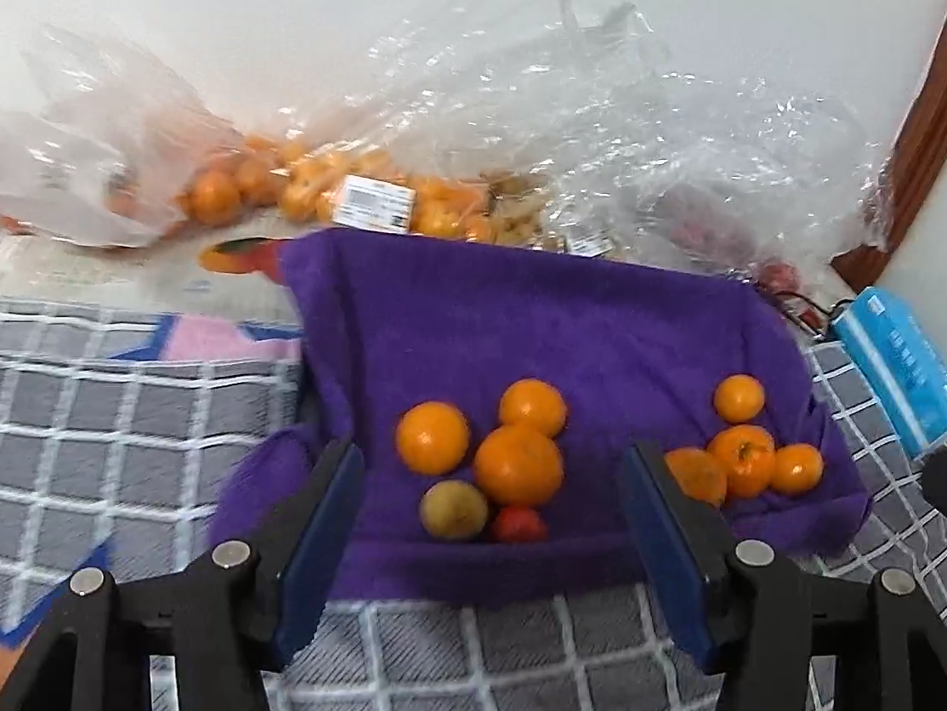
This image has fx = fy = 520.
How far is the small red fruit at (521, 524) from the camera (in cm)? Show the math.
Real span ≈ 2.4 cm
Opposite edges: (490, 524), (545, 524)
Apparent span = 545 − 490 = 55 px
Depth = focal length × real span ÷ apparent span = 520 × 2.4 ÷ 55 = 22.7 cm
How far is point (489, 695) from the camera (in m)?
0.172
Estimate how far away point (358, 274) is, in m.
0.311
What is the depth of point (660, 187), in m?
0.360
